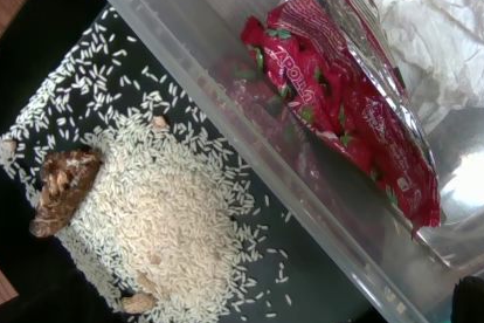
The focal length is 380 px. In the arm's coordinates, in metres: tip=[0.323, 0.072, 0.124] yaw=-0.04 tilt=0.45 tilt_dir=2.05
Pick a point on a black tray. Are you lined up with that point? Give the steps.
Black tray: at (63, 6)
Spot straight below the gripper: (323, 201)
Offset right in the picture ≈ -0.156 m
Offset up in the picture ≈ 0.114 m
Picture right, in the arm's axes = (cos(yaw), sin(yaw)) = (cos(-0.04), sin(-0.04)) = (0.999, -0.040)
Picture up, in the arm's axes = (-sin(yaw), cos(yaw)) = (0.040, 0.999)
Move = offset right × picture right + offset up × picture up = -0.156 × (0.999, -0.040) + 0.114 × (0.040, 0.999) = (-0.151, 0.120) m
New position = tip + move = (0.323, 0.072) + (-0.151, 0.120) = (0.172, 0.192) m
Length of the move = √((-0.151)² + 0.120²) = 0.193 m
Lined up (within 0.02 m)? 0.193 ≥ 0.02, so no
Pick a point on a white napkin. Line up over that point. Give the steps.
White napkin: at (468, 6)
Spot straight below the gripper: (323, 201)
Offset right in the picture ≈ 0.064 m
Offset up in the picture ≈ 0.096 m
Picture right, in the arm's axes = (cos(yaw), sin(yaw)) = (cos(-0.04), sin(-0.04)) = (0.999, -0.040)
Picture up, in the arm's axes = (-sin(yaw), cos(yaw)) = (0.040, 0.999)
Move = offset right × picture right + offset up × picture up = 0.064 × (0.999, -0.040) + 0.096 × (0.040, 0.999) = (0.068, 0.093) m
New position = tip + move = (0.323, 0.072) + (0.068, 0.093) = (0.391, 0.165) m
Length of the move = √(0.068² + 0.093²) = 0.115 m
Lined up to begin with (within 0.02 m)? 0.115 ≥ 0.02, so no
